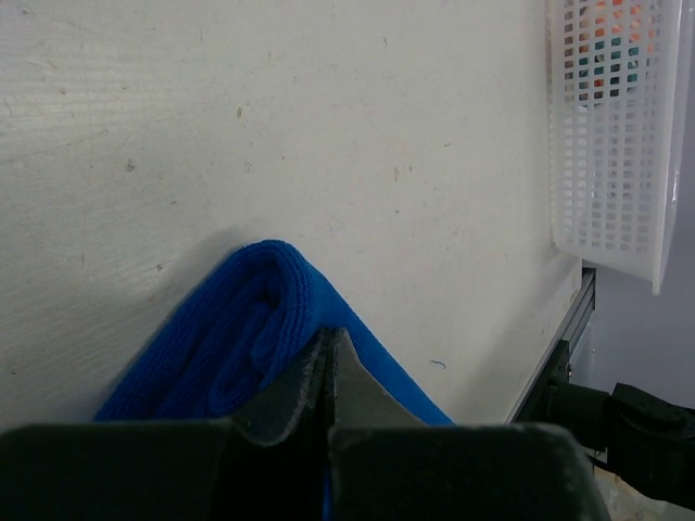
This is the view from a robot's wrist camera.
Check if pixel (75, 64) is closer to camera than pixel (532, 314).
=> yes
I'm trying to figure out if pixel (249, 185) or pixel (465, 345) is closer to the camera. Which?
=> pixel (249, 185)
Looking at this photo, what's the depth of pixel (209, 105)?
=> about 14.0 centimetres
